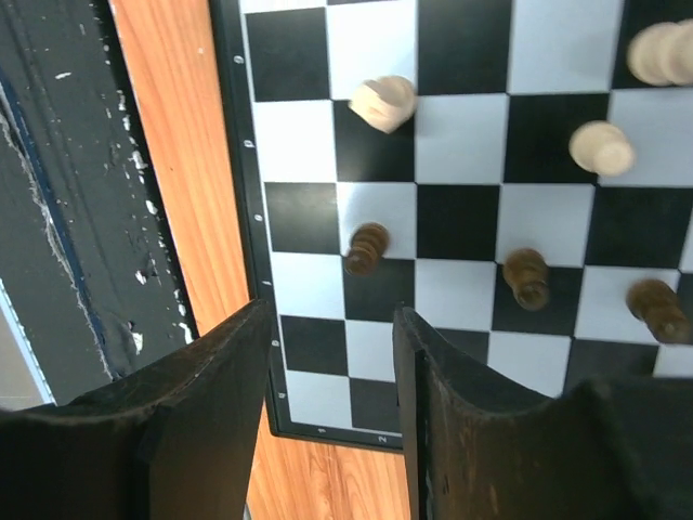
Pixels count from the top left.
fingers to the chessboard near column 469, row 181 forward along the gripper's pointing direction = 5.1 cm
end effector lateral offset to the chessboard near column 469, row 181 = right: 5.1 cm
